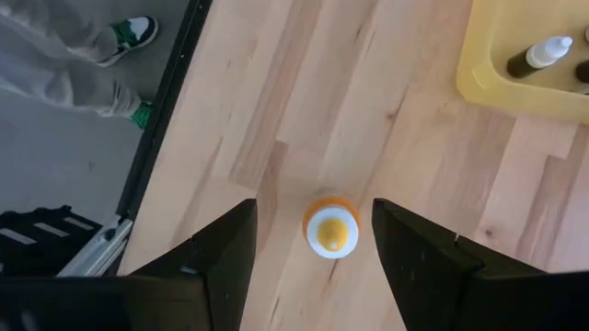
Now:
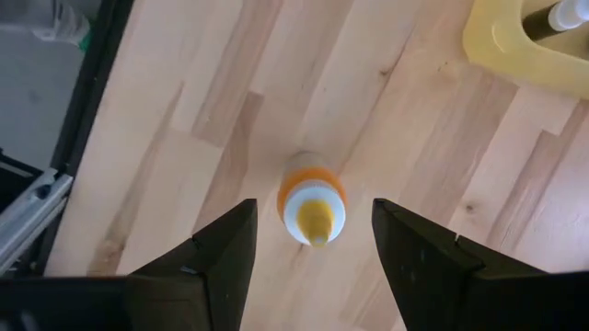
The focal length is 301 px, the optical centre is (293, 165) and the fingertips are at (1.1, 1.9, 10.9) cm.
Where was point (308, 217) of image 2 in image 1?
[325, 232]
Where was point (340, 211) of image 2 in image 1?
[354, 230]
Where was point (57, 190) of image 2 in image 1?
[120, 233]
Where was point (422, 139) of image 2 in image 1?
[432, 171]
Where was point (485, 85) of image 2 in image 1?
[484, 120]
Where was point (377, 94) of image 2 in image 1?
[386, 134]
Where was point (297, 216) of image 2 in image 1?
[318, 236]
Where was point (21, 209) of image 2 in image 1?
[92, 249]
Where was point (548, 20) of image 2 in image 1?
[527, 61]
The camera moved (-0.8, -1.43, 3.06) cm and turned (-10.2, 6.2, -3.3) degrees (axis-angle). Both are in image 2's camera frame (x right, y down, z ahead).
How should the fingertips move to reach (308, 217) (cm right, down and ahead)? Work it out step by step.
Same point in image 1: (325, 232)
Lens distortion: small
Without the rotation = (325, 232) rotated by (10.2, -6.2, 3.3) degrees = (290, 178)
Shift in y = 178 - 217 = -39 px
Pixels from centre = 178 - 165 = 13 px
Depth = (focal length * move down - pixels from centre * move ahead) / shift = (301 * (-1.43) - 13 * 3.06) / (-39) = (-430.43 - 39.78) / (-39) = -470.21 / (-39) = 12.1 cm
Right of the camera = (x - centre x) * depth / focal length = (308 - 293) * 12.1 / 301 = 0.6 cm
Down from the camera = (y - centre y) * depth / focal length = (217 - 165) * 12.1 / 301 = 2.1 cm
Offset = (right, down, depth) - fingertips = (0.6, 2.1, 12.1) - (1.1, 1.9, 10.9) = (-0.5, 0.2, 1.2) cm
Between the fingers? maybe
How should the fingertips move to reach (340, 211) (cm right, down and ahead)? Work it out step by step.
Same point in image 1: (354, 230)
Lens distortion: small
Without the rotation = (354, 230) rotated by (10.2, -6.2, 3.3) degrees = (317, 177)
Shift in y = 177 - 211 = -34 px
Pixels from centre = 177 - 165 = 12 px
Depth = (focal length * move down - pixels from centre * move ahead) / shift = (301 * (-1.43) - 12 * 3.06) / (-34) = (-430.43 - 36.72) / (-34) = -467.15 / (-34) = 13.7 cm
Right of the camera = (x - centre x) * depth / focal length = (340 - 293) * 13.7 / 301 = 2.1 cm
Down from the camera = (y - centre y) * depth / focal length = (211 - 165) * 13.7 / 301 = 2.1 cm
Offset = (right, down, depth) - fingertips = (2.1, 2.1, 13.7) - (1.1, 1.9, 10.9) = (1.0, 0.2, 2.8) cm
Between the fingers? no
